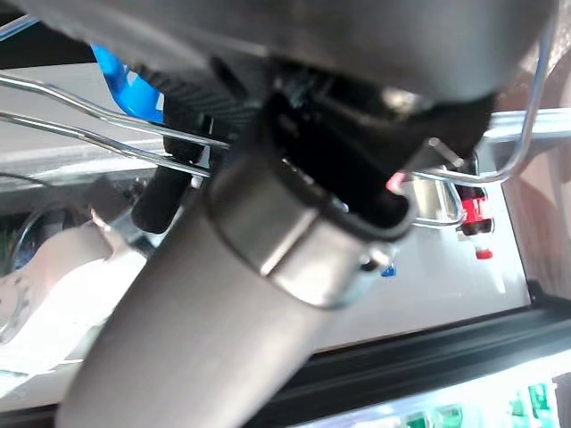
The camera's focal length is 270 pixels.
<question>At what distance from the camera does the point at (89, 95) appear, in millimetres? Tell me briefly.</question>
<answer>From where the picture was taken, the point at (89, 95) is about 503 millimetres away.</answer>
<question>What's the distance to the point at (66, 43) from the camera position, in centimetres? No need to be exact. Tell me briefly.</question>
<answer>Looking through the camera, the point at (66, 43) is about 56 centimetres away.</answer>
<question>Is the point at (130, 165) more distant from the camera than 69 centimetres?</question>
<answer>no</answer>
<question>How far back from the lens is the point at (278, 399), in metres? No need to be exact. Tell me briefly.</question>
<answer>Along the camera's viewing axis, the point at (278, 399) is 0.39 metres out.</answer>
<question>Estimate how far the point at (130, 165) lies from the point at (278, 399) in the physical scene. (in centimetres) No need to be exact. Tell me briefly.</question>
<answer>The estimated distance from the point at (130, 165) to the point at (278, 399) is 40 centimetres.</answer>
